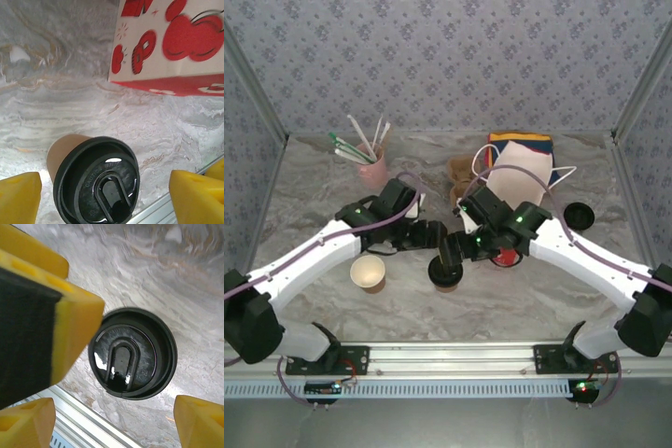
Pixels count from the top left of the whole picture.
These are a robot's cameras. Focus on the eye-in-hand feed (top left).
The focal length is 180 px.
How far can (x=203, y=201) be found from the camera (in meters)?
0.066

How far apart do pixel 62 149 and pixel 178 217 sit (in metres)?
0.130

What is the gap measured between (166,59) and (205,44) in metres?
0.039

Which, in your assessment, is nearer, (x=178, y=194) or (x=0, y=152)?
(x=178, y=194)

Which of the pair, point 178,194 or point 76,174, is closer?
point 178,194

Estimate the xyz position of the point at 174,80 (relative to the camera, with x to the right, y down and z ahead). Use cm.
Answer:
(6.4, -3.2, 19.1)

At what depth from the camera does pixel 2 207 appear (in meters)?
0.059

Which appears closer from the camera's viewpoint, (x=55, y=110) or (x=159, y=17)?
(x=159, y=17)

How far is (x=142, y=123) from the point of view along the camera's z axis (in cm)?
31.6

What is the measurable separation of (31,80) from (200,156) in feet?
1.273

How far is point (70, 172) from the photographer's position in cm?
14.8

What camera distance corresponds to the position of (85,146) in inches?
6.18

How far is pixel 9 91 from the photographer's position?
0.201 metres

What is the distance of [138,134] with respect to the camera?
0.314 m

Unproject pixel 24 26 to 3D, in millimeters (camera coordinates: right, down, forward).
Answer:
(-101, -99, 204)

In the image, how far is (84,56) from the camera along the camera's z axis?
0.248m

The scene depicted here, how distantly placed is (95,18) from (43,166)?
0.693ft

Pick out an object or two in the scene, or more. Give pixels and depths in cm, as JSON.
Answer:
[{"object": "red-and-white printed box", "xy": [178, 42], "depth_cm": 17.3}]
